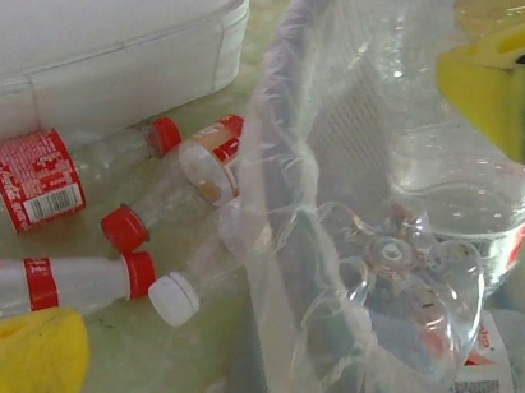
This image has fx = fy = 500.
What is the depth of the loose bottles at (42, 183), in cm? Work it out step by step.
True size ≈ 5.9 cm
Edges: (28, 134), (52, 218)
Size in pixels = sqrt((52 - 28)^2 + (218 - 134)^2) = 87 px
Depth = focal length * true size / size in pixels = 500 * 5.9 / 87 = 33.9 cm
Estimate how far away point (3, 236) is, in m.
0.329
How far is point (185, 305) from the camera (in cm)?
31.7
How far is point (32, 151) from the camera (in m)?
0.327
